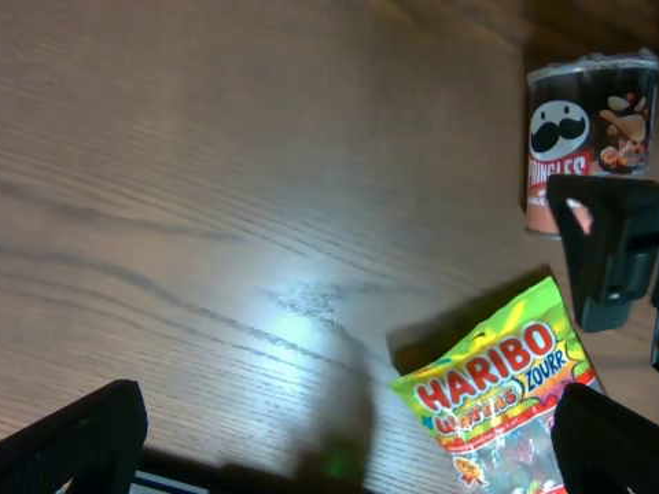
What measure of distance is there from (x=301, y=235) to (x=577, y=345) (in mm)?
222

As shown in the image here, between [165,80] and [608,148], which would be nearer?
[608,148]

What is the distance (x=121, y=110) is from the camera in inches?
13.12

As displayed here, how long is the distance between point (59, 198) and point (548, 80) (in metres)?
0.36

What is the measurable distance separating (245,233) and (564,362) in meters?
0.26

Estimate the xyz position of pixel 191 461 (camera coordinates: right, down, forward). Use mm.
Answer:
(-119, 185, 386)

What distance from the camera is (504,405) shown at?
12.63 inches

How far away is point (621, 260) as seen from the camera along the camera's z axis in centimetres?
15.8

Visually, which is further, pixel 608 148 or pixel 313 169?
pixel 313 169

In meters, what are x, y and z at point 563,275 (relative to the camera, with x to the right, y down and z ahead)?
(0.175, 0.021, 0.326)

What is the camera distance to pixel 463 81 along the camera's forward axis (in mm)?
307

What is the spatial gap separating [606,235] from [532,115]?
147mm

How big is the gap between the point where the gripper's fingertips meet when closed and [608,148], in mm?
231

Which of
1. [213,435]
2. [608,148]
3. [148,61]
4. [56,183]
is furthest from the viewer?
[213,435]

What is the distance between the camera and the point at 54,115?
339mm

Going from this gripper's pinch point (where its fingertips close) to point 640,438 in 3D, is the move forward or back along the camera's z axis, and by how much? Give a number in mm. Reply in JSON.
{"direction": "back", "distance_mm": 28}

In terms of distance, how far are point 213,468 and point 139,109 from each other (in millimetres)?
300

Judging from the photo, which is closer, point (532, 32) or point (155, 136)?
point (532, 32)

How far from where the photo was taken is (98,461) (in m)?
0.08

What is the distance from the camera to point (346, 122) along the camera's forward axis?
320mm

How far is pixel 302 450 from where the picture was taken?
14.74 inches

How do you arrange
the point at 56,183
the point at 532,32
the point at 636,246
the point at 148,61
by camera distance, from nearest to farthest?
the point at 636,246
the point at 532,32
the point at 148,61
the point at 56,183

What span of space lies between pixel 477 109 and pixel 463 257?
0.11 meters

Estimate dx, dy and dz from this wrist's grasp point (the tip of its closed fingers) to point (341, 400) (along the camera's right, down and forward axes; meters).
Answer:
(0.007, 0.090, 0.267)

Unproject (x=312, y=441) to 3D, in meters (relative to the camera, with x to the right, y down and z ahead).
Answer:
(-0.014, 0.162, 0.371)

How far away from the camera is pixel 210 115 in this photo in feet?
1.07

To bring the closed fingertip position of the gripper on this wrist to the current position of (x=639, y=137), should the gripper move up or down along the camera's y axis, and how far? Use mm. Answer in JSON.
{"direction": "up", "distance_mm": 95}
